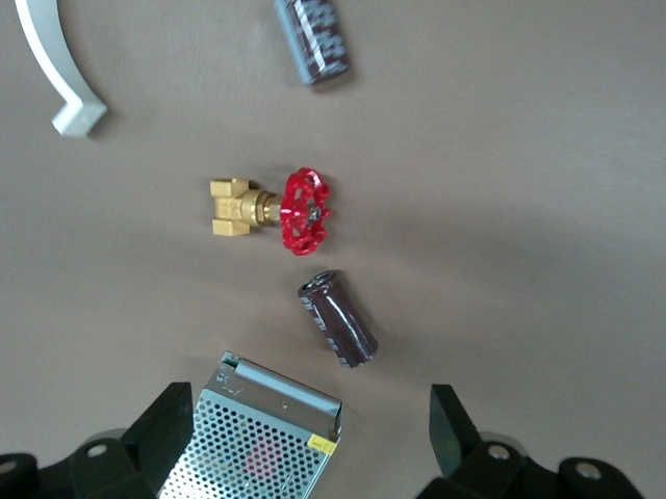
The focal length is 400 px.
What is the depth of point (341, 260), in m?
0.28
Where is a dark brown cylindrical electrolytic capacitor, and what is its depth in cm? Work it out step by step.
Pixel: (325, 296)
Endpoints: (313, 278), (363, 362)
Apparent span = √((363 - 313)² + (362 - 278)²) = 98 px
Real span ≈ 6.4 cm
Distance from the camera = focal length × real span / apparent span = 400 × 6.4 / 98 = 26.1 cm
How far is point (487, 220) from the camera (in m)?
0.26
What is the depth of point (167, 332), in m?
0.30
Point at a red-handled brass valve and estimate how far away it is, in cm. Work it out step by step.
Pixel: (244, 207)
Endpoints: (215, 216), (329, 210)
Apparent span = √((329 - 215)² + (216 - 210)²) = 114 px
Real span ≈ 7.2 cm
Distance from the camera = focal length × real span / apparent span = 400 × 7.2 / 114 = 25.3 cm
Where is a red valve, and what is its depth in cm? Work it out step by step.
Pixel: (304, 212)
Endpoints: (304, 167), (304, 255)
Apparent span = 255 - 167 = 88 px
Real span ≈ 5.1 cm
Distance from the camera = focal length × real span / apparent span = 400 × 5.1 / 88 = 23.2 cm
